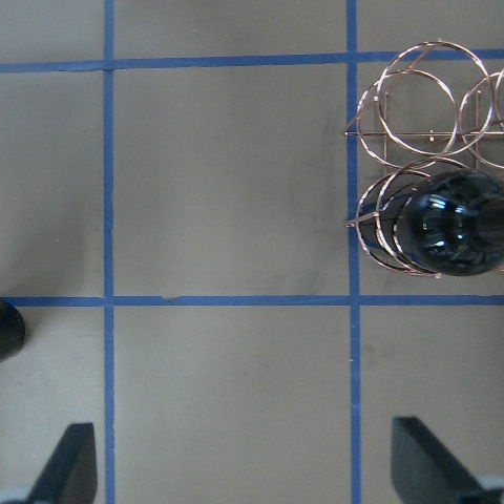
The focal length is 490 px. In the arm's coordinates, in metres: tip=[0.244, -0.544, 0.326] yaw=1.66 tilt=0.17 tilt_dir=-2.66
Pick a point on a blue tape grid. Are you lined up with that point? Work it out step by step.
Blue tape grid: pixel (352, 57)
Spot straight below the gripper: (239, 331)
Gap right in the image ~ 0.116 m
Gap up in the image ~ 0.269 m
Image right, in the arm's axes = (cos(yaw), sin(yaw)) = (cos(1.66), sin(1.66)) = (-0.089, 0.996)
Image up, in the arm's axes = (-sin(yaw), cos(yaw)) = (-0.996, -0.089)
Move = gap right * image right + gap up * image up = 0.116 * (-0.089, 0.996) + 0.269 * (-0.996, -0.089) = (-0.278, 0.092) m
Target = tip + move = (0.244, -0.544) + (-0.278, 0.092) = (-0.034, -0.452) m
Length of the move = sqrt((-0.278)**2 + 0.092**2) = 0.293 m
Lined up (within 0.02 m)? 0.293 >= 0.02, so no
